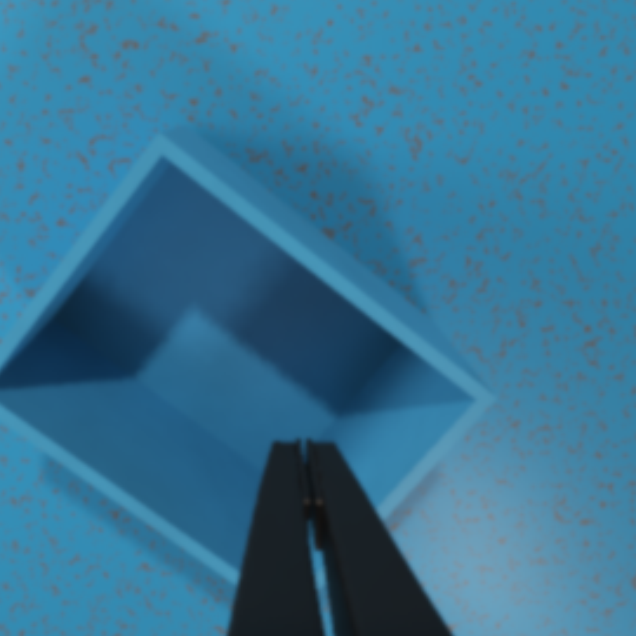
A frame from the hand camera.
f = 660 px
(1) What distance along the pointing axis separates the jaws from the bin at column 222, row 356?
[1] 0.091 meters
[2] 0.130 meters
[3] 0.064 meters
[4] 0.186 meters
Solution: [4]
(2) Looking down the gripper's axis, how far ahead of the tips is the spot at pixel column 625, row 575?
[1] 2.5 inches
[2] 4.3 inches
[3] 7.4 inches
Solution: [3]
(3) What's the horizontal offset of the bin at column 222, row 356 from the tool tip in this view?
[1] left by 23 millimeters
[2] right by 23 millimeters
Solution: [1]
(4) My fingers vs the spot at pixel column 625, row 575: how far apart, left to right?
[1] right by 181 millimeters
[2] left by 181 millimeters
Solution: [1]
